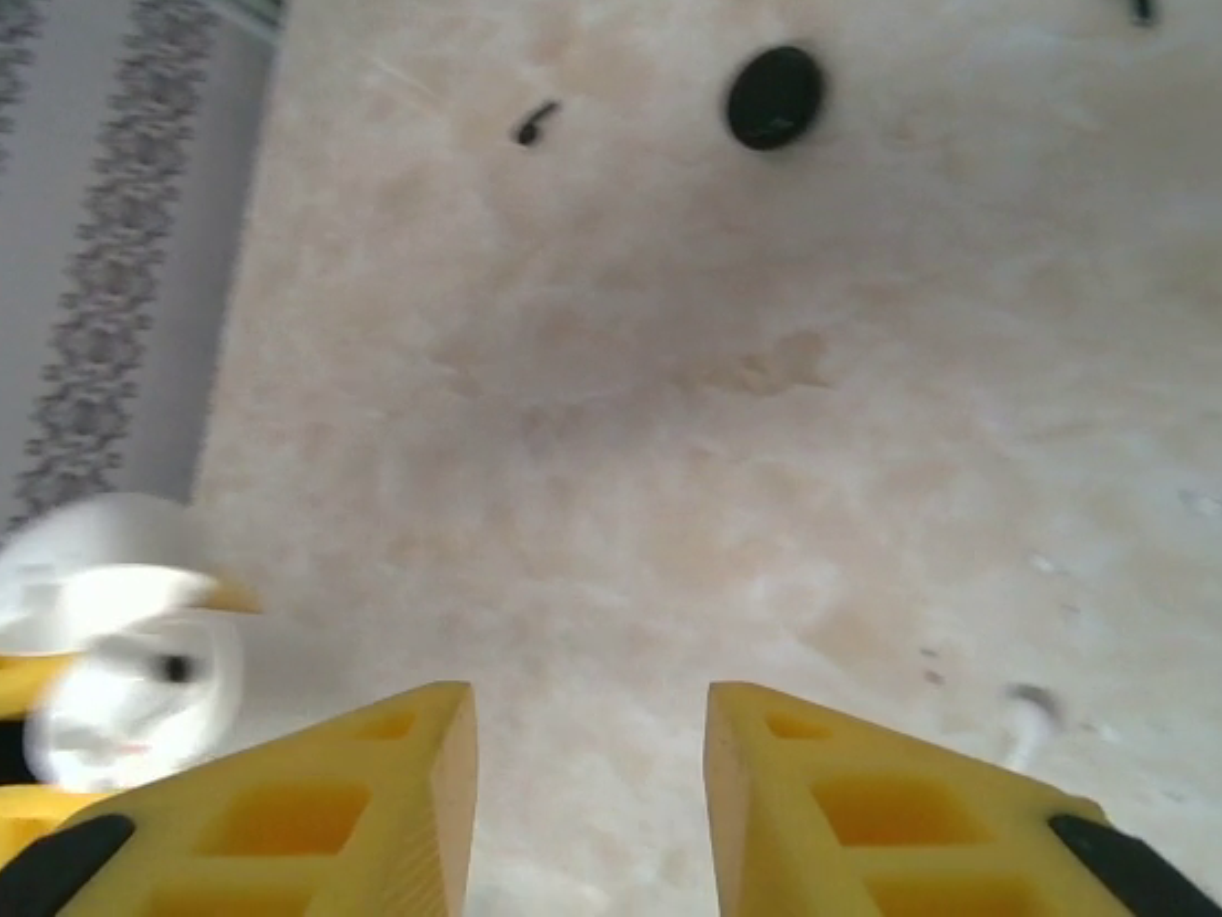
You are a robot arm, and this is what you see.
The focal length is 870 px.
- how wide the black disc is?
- I'd put it at 4.6 centimeters.
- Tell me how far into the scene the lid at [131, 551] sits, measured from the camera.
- 11.7 centimeters from the camera.
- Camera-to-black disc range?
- About 39.4 centimeters.
